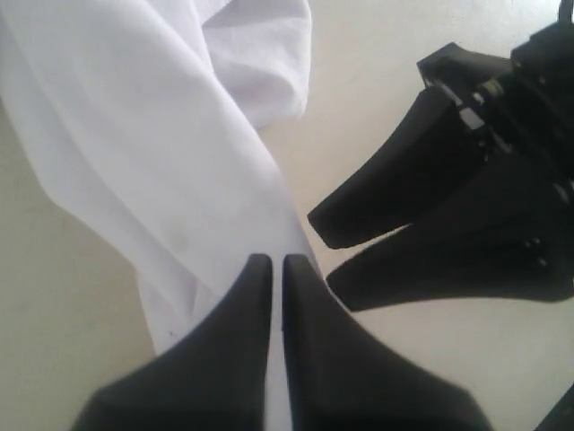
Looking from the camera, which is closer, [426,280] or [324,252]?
[426,280]

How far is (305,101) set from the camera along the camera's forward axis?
247 millimetres

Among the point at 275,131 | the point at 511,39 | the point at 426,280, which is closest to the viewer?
the point at 426,280

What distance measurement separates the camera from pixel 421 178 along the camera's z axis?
6.99 inches

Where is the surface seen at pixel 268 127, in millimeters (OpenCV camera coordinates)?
(-9, -39, 249)

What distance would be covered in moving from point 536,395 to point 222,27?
0.34 metres

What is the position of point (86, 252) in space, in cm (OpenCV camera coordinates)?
(-9.3, 2.7, 20.8)

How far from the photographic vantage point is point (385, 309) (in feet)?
0.91

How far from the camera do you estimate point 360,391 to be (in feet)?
0.21

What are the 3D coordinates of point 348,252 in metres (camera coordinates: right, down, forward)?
(0.038, 0.035, 0.266)

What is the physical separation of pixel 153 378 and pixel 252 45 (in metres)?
0.19

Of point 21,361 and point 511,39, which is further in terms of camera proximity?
point 511,39

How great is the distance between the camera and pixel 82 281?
0.21 meters

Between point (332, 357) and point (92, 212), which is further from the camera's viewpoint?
point (92, 212)

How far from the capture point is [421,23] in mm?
298

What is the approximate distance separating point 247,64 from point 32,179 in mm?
114

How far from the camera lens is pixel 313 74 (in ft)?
0.86

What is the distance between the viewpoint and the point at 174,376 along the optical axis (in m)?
0.07

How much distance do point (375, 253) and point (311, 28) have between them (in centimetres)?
16.3

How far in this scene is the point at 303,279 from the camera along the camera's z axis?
112 millimetres

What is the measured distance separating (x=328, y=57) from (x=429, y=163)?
120mm

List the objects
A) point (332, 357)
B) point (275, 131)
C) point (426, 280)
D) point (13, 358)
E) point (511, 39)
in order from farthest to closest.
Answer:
point (511, 39) > point (275, 131) > point (13, 358) > point (426, 280) > point (332, 357)

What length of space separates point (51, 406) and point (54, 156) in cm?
11.1
